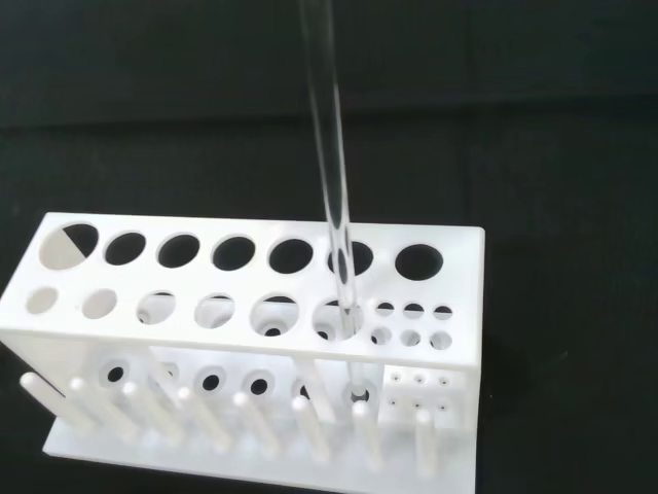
**Taking point [622, 331] as the reference, how far behind it is point [166, 197] in depth? (in mm)**
114 millimeters more distance.

**Which one is less deep in the scene, point [5, 126] or point [445, 385]?**
The closer one is point [445, 385].

**So how far away from us is point [314, 323] in this picture? (in mm)**
Estimated at 273 millimeters.

**does point [102, 320] sit further than 150 millimeters away from the lens**
Yep

**So how far away from us is point [600, 25] in this picture? (in mm)**
That's 494 millimeters.

**I'm wondering how far point [445, 385] is from point [102, 320]. (in mm)**
Close to 169 millimeters.

